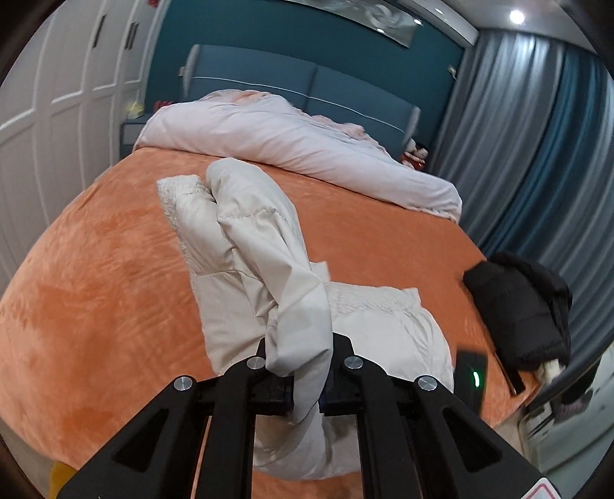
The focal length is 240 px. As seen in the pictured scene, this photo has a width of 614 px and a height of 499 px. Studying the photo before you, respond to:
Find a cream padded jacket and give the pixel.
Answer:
(245,245)

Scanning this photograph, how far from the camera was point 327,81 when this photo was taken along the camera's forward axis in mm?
1442

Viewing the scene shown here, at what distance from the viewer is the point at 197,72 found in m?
1.203

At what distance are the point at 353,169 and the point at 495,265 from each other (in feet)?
2.259

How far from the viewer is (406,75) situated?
1.461 meters

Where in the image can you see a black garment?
[522, 307]

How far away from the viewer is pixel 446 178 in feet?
5.795

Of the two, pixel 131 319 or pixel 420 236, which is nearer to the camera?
pixel 131 319

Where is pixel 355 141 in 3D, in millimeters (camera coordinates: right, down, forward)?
(296, -748, 1362)

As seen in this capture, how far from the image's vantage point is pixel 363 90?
150.3 cm

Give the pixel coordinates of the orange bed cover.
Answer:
(96,276)

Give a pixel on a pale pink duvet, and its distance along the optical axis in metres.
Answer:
(291, 141), 0.903 metres

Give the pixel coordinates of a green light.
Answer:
[474,377]

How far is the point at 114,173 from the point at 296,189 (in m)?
0.692

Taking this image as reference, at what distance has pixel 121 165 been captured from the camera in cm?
64.1

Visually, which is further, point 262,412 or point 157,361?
point 157,361

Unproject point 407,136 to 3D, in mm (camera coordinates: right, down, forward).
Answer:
(861, -1070, 1755)

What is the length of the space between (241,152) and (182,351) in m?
0.849

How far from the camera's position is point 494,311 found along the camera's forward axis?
21.07 inches

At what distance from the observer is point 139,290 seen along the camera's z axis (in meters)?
0.349

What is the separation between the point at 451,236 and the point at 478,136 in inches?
44.53

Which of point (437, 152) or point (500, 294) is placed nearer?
point (500, 294)
